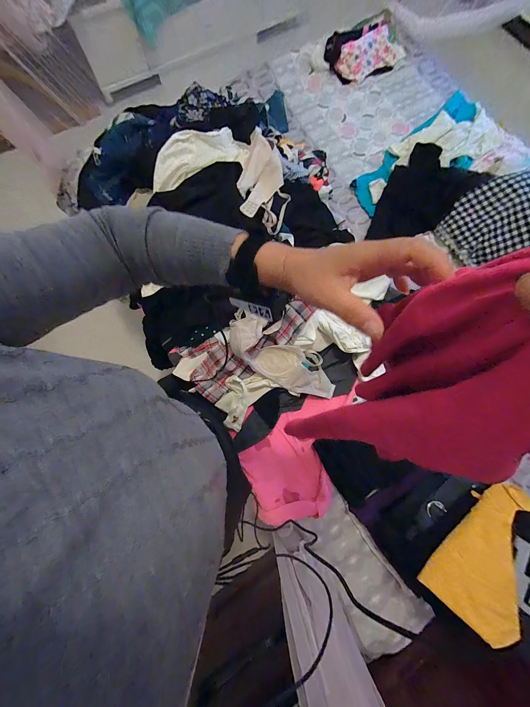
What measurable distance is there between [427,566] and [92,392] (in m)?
0.738

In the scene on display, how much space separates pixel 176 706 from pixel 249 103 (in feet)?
4.831

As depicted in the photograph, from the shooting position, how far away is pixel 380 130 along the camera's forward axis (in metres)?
1.148

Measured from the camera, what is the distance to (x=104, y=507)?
0.554 ft

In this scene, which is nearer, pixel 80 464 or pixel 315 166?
pixel 80 464

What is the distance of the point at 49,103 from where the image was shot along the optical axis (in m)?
1.629

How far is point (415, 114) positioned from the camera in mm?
1178

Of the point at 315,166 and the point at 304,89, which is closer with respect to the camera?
the point at 315,166

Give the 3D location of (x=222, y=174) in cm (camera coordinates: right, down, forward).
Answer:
(-13.6, -56.5, 80.4)

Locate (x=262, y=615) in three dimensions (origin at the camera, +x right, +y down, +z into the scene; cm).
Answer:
(-1.0, 87.7, 88.0)

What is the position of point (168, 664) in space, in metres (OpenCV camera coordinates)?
(-0.055, 0.175, 0.148)

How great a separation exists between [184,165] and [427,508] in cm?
123.3

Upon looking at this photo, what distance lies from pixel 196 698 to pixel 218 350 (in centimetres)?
97.8

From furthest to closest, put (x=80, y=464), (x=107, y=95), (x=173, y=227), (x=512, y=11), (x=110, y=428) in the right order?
(x=107, y=95), (x=512, y=11), (x=173, y=227), (x=110, y=428), (x=80, y=464)

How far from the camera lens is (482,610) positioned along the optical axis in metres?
0.527

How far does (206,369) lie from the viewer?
2.945 feet

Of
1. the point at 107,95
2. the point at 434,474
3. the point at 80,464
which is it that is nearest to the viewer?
the point at 80,464

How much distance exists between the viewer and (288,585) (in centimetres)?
66.9

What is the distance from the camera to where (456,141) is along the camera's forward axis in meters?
1.062

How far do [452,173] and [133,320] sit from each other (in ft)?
5.543

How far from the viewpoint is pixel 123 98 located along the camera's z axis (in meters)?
1.719

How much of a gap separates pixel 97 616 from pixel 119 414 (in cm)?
11.6

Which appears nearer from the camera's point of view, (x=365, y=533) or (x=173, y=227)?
(x=173, y=227)
